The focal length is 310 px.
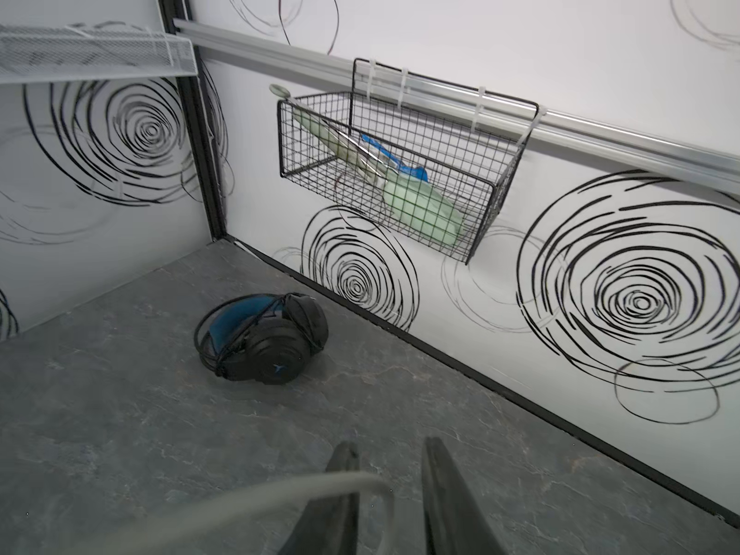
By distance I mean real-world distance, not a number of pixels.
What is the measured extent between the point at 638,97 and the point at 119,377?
2.582ft

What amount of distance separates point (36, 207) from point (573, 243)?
0.880 meters

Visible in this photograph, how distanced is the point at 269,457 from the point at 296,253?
443mm

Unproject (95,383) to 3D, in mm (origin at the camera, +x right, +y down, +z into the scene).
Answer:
(-421, 153, 506)

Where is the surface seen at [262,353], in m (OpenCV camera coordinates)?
(-0.159, 0.107, 0.478)

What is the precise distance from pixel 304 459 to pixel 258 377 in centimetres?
13.6

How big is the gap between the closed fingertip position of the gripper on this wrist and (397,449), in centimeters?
42.2

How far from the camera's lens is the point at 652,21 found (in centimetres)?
28.9

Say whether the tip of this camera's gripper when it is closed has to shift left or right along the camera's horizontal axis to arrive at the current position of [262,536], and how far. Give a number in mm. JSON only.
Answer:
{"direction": "left", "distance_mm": 132}

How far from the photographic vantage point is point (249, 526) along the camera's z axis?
38.6 cm

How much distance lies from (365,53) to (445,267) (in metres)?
0.348

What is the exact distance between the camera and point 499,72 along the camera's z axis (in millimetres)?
377

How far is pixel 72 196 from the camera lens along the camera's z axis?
604 mm

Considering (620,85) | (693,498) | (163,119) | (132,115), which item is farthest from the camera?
(163,119)

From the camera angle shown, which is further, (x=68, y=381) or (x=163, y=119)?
(x=163, y=119)

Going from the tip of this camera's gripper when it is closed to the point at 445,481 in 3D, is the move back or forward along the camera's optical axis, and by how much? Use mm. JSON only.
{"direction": "back", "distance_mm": 22}

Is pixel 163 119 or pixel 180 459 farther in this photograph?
pixel 163 119

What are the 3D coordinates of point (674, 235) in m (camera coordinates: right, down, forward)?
(0.373, -0.048, 0.356)

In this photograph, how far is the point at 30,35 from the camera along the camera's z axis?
459 mm

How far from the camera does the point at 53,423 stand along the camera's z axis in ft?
1.498

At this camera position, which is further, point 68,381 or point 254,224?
point 254,224

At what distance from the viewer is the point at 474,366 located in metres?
0.616

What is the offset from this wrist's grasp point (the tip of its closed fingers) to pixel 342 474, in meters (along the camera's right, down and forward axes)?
(-0.012, -0.005, -0.018)

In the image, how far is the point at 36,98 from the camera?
52.3 centimetres

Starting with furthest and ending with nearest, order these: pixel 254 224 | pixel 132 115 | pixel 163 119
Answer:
pixel 254 224 > pixel 163 119 > pixel 132 115

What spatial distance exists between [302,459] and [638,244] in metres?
0.530

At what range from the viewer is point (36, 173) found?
555 mm
